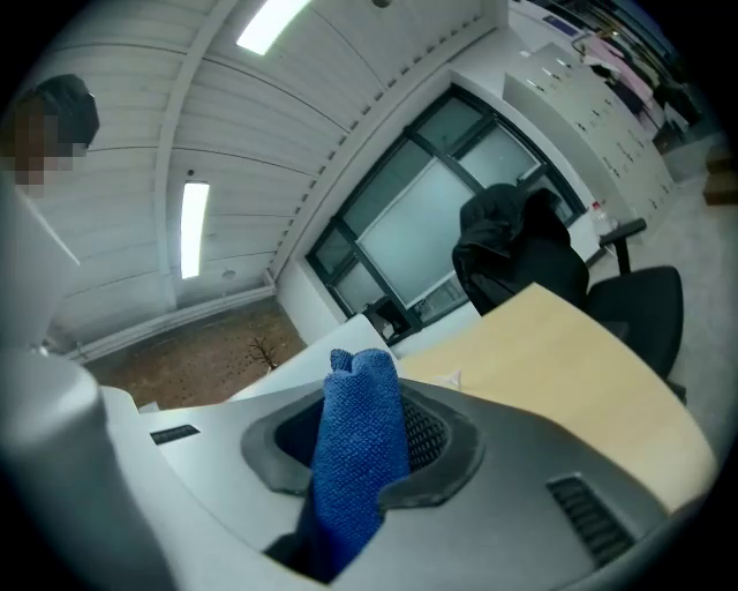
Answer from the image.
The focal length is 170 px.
Question: How far from the surface at <257, 318> is the surface at <525, 307>? (Unit: m) Round it.
Answer: Close to 3.7 meters.

Question: Could you estimate how far the surface at <375, 234> is from the camera? (Unit: m) Round it.
Answer: Depth: 2.6 meters.

Question: Determine the distance from the surface at <375, 234> to the surface at <474, 170>. (Unit: m) Round it.
Answer: Somewhere around 1.6 meters.

Question: The surface at <416, 233> is less than 3 meters from camera, true? (yes/no)
Answer: yes

Question: I need the actual distance from the surface at <436, 203> to the surface at <261, 269>, not the on-screen one. (Unit: m) Round it.
Answer: Estimated: 3.3 meters.

